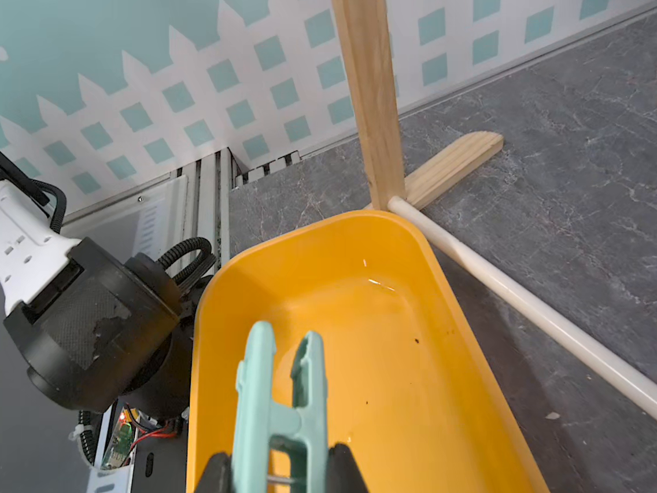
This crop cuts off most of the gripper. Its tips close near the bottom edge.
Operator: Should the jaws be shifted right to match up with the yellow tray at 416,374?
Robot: Yes.
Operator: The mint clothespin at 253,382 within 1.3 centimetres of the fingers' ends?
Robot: No.
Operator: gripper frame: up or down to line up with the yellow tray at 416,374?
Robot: Down.
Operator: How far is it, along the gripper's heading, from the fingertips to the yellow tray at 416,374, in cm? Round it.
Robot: 14 centimetres.
